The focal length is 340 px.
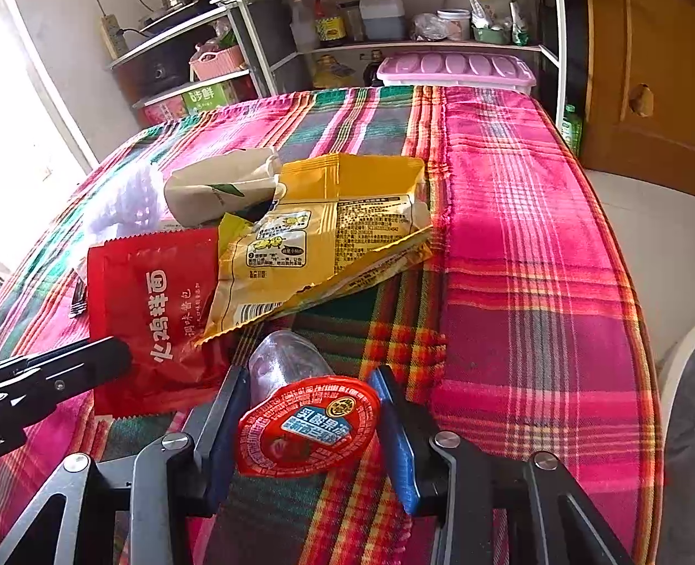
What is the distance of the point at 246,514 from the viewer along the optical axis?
10.2cm

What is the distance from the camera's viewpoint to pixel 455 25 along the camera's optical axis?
0.945m

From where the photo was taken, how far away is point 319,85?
1330 mm

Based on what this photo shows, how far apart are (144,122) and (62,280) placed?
150.1 centimetres

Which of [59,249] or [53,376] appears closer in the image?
[53,376]

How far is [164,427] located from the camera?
130 mm

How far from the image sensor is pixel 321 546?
0.092 meters

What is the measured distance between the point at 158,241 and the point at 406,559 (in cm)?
18.1

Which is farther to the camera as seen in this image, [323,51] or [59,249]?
[323,51]

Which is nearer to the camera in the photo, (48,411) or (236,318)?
(48,411)

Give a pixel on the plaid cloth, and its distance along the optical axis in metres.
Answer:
(531, 250), 0.161 metres

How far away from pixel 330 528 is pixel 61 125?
5.436ft

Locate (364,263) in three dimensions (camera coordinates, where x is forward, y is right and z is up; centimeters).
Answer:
(15.1, 0.8, 0.8)

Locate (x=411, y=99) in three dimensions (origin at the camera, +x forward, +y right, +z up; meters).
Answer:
(0.309, 0.069, 0.185)

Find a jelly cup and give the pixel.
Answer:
[303,418]

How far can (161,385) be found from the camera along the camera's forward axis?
0.464 ft

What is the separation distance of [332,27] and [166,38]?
0.645 meters

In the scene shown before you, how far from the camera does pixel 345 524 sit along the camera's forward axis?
9.6cm

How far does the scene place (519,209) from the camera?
0.600 feet
